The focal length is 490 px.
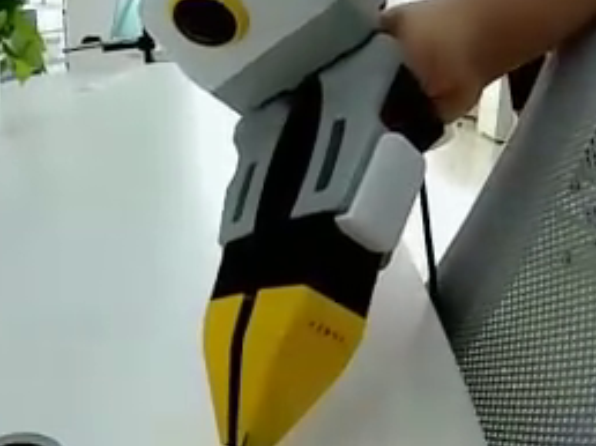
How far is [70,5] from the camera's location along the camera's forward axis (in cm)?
498.5

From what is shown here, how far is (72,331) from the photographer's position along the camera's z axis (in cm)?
21.4

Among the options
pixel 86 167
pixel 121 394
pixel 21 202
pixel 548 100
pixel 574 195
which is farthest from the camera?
pixel 86 167

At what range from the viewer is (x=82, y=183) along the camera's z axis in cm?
42.1

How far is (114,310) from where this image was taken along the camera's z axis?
233mm

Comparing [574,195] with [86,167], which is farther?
[86,167]

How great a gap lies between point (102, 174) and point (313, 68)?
340 mm

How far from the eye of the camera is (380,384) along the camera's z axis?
192mm

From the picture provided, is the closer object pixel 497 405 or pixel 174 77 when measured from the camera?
pixel 497 405

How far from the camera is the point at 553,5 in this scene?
0.670 feet

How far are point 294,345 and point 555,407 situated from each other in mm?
122

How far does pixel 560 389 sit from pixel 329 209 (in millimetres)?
127

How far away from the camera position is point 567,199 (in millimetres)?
206

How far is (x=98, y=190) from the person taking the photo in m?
0.402

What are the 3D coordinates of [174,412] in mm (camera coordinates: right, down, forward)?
(-47, 72, 171)

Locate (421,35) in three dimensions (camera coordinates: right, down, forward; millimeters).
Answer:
(56, -84, 201)

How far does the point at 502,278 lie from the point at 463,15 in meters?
0.129

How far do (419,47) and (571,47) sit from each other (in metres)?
0.102

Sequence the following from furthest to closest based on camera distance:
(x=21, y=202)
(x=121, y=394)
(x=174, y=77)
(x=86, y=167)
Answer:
1. (x=174, y=77)
2. (x=86, y=167)
3. (x=21, y=202)
4. (x=121, y=394)

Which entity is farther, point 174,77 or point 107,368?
point 174,77

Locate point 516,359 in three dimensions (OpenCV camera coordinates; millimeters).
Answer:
(100, 59, 199)

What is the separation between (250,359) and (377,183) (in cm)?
5.9

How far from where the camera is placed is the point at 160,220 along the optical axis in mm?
341
